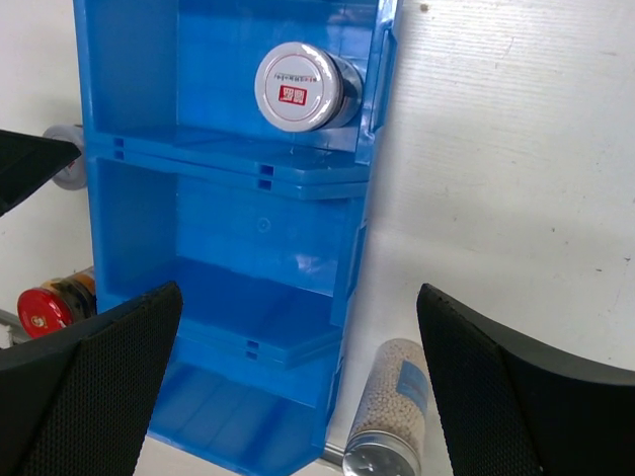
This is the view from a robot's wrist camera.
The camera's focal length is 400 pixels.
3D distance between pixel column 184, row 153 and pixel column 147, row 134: 7 centimeters.
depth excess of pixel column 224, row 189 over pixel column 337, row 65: 13 centimeters.
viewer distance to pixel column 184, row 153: 31 centimeters.
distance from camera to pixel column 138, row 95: 37 centimeters.
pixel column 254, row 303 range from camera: 40 centimeters.
